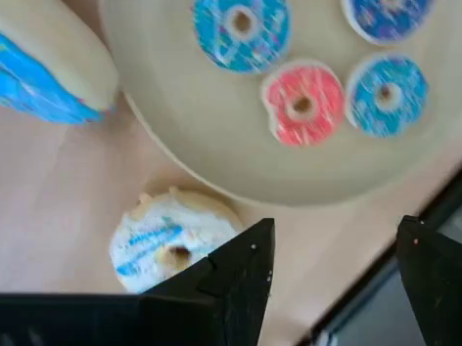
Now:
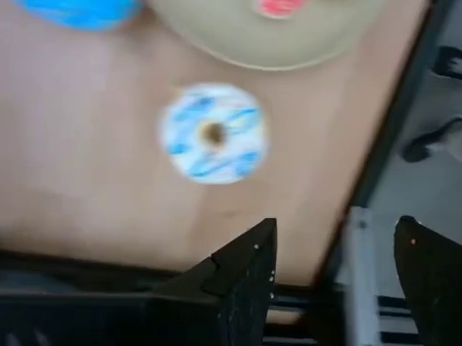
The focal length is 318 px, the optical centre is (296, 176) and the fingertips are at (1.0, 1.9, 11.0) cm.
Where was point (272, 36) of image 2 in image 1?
[280, 164]
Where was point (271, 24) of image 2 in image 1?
[283, 151]
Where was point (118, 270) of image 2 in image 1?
out of view
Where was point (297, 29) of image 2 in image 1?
[314, 164]
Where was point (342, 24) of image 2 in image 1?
[377, 168]
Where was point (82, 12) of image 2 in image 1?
[41, 102]
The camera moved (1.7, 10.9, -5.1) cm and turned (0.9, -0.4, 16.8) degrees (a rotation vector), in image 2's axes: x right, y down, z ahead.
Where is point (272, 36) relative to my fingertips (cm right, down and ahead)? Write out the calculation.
In image 1: (280, 164)
Lens distortion: small
Without the rotation = (280, 164) rotated by (-0.9, 0.4, -16.8) degrees = (280, 174)
Disparity in y = 174 - 36 = 138 px
Pixels from centre = 174 - 176 = -2 px
Depth = (focal length · move down - pixels from centre · move ahead) / disparity = (318 · 10.9 - (-2) · (-5.1)) / 138 = (3466.2 - 10.2) / 138 = 3456 / 138 = 25.0 cm
Right of the camera = (x - centre x) · depth / focal length = (272 - 296) · 25.0 / 318 = -1.9 cm
Down from the camera = (y - centre y) · depth / focal length = (36 - 176) · 25.0 / 318 = -11.0 cm
From the fingertips = (right, down, depth) - fingertips = (-1.9, -11.0, 25.0) - (1.0, 1.9, 11.0) = (-2.9, -12.9, 14.0) cm
Between the fingers? no
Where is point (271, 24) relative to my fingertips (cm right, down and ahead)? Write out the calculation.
In image 1: (283, 151)
Lens distortion: small
Without the rotation = (283, 151) rotated by (-0.9, 0.4, -16.8) degrees = (279, 160)
Disparity in y = 160 - 24 = 136 px
Pixels from centre = 160 - 176 = -16 px
Depth = (focal length · move down - pixels from centre · move ahead) / disparity = (318 · 10.9 - (-16) · (-5.1)) / 136 = (3466.2 - 81.6) / 136 = 3384.6 / 136 = 24.9 cm
Right of the camera = (x - centre x) · depth / focal length = (271 - 296) · 24.9 / 318 = -2.0 cm
Down from the camera = (y - centre y) · depth / focal length = (24 - 176) · 24.9 / 318 = -11.9 cm
From the fingertips = (right, down, depth) - fingertips = (-2.0, -11.9, 24.9) - (1.0, 1.9, 11.0) = (-3.0, -13.8, 13.9) cm
Between the fingers? no
